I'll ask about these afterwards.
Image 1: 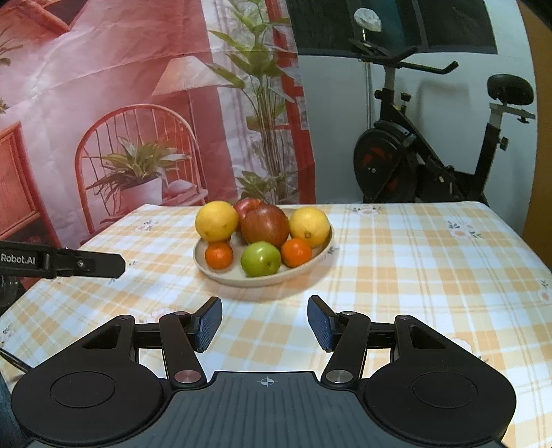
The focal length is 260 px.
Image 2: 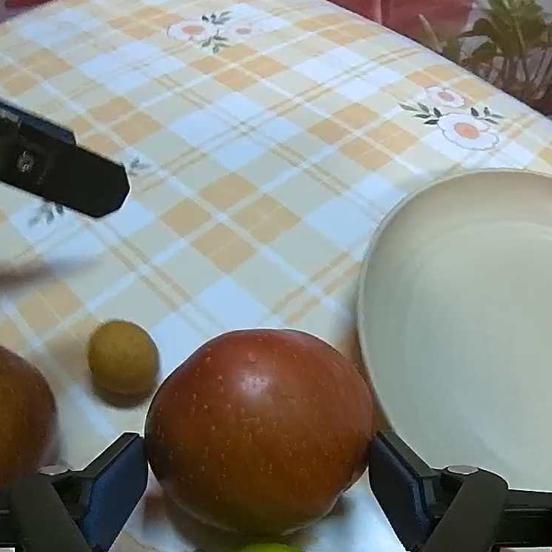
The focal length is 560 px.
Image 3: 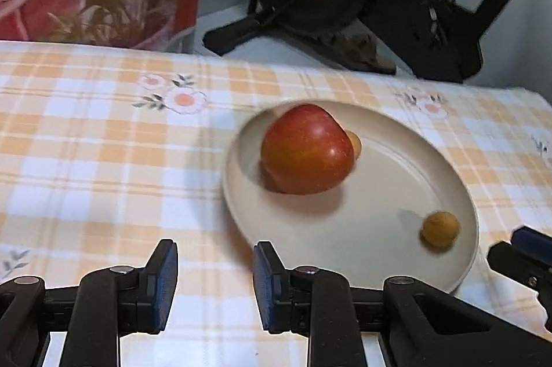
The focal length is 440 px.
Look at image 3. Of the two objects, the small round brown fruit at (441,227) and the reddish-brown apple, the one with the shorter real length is the small round brown fruit.
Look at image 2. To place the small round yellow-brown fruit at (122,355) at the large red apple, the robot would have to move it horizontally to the right in the image.
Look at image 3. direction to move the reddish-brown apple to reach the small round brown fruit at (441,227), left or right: right
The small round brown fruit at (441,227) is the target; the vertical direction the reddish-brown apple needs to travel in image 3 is down.
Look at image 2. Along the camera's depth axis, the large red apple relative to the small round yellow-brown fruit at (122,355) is closer.
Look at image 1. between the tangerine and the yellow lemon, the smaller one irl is the tangerine.
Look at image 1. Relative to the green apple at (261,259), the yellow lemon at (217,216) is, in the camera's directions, 58 mm left, 52 mm up and 45 mm forward.
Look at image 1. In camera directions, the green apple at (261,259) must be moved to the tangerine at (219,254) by 56 mm left, 2 mm up and 47 mm forward.
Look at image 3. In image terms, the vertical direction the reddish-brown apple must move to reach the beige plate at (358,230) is down.
